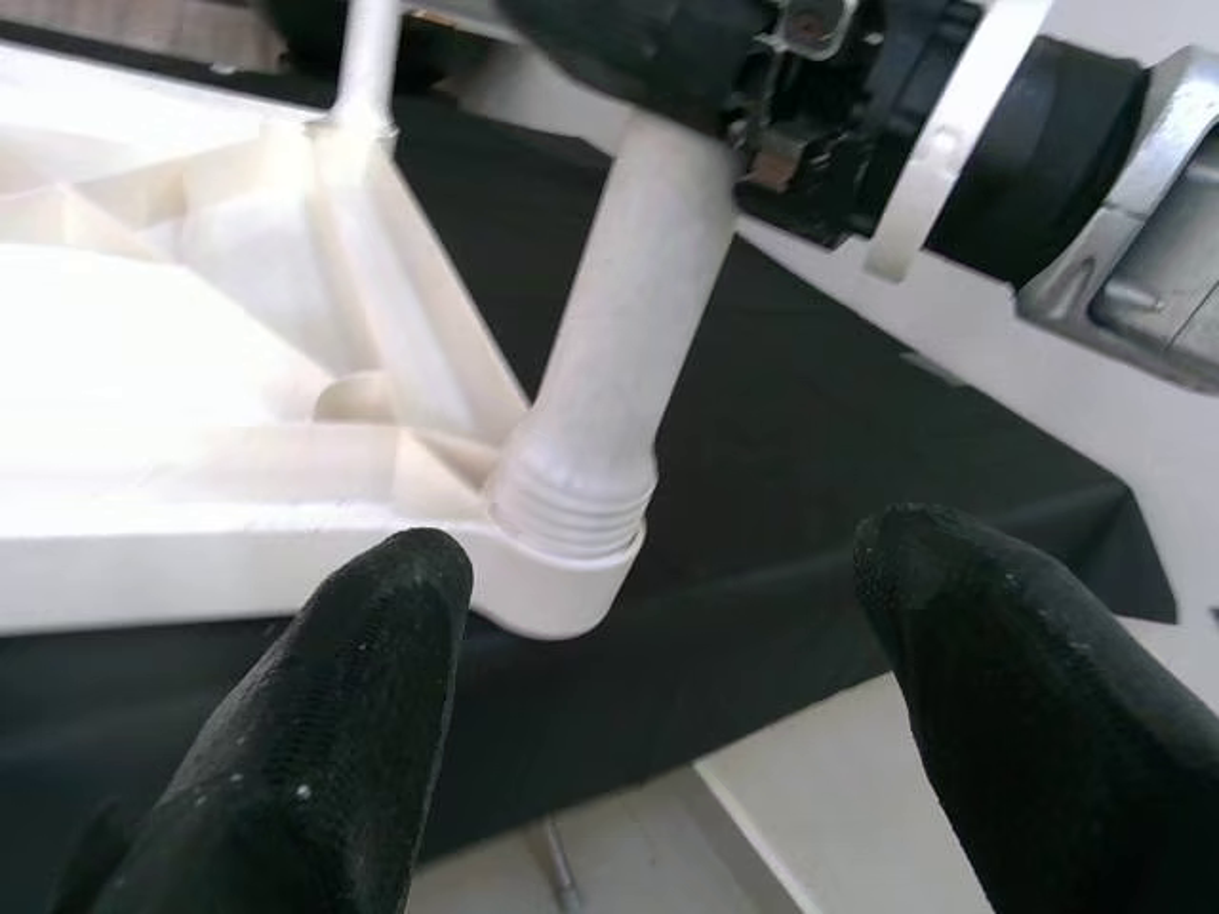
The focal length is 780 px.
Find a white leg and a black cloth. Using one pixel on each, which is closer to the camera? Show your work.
White leg: at (574, 484), depth ≈ 25.1 cm
Black cloth: at (768, 598), depth ≈ 35.0 cm
Compare the depths: 25.1 < 35.0
Closer: white leg
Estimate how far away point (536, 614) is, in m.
0.265
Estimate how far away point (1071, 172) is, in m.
0.155
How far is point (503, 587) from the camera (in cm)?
26.0
